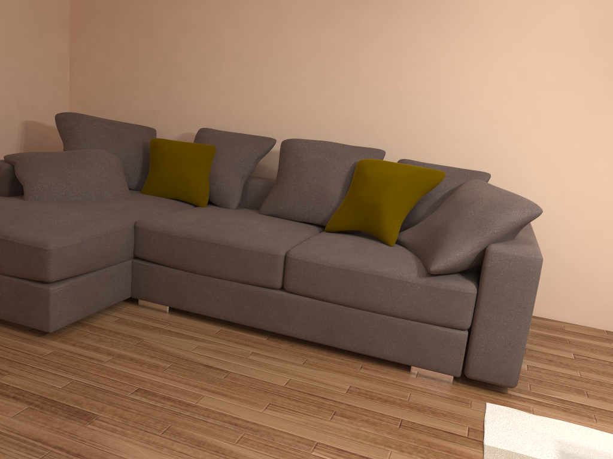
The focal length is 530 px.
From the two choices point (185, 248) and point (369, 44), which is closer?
point (185, 248)

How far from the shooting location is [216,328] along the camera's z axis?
314 cm

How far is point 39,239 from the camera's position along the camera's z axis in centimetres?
269

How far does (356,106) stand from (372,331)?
1.97 m

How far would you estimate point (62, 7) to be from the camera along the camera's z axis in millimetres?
4751

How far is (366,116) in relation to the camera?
410 cm

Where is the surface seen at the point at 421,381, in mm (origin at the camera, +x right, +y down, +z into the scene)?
(598, 787, 2754)

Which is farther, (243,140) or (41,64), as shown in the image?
(41,64)

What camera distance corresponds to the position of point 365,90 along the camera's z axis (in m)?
4.07

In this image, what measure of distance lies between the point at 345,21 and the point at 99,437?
3282 mm

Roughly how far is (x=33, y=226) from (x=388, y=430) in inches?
82.1

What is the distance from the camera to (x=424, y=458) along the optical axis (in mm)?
2119

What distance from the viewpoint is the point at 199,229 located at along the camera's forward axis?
313 cm

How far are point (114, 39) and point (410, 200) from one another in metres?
3.19

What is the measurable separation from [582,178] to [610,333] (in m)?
1.11

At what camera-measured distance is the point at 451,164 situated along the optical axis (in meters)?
3.94

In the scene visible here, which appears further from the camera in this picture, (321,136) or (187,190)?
(321,136)

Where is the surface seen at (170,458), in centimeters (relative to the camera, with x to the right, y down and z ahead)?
(-50, 85, 196)

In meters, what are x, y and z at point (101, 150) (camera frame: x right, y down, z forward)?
(-1.46, -0.56, 3.77)

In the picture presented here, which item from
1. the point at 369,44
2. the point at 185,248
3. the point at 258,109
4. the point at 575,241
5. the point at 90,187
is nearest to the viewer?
the point at 185,248

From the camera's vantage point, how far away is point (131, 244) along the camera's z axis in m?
3.24

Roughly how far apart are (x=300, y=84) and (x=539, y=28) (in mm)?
1752

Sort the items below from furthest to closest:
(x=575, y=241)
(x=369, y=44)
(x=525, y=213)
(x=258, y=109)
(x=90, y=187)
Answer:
(x=258, y=109) → (x=369, y=44) → (x=575, y=241) → (x=90, y=187) → (x=525, y=213)
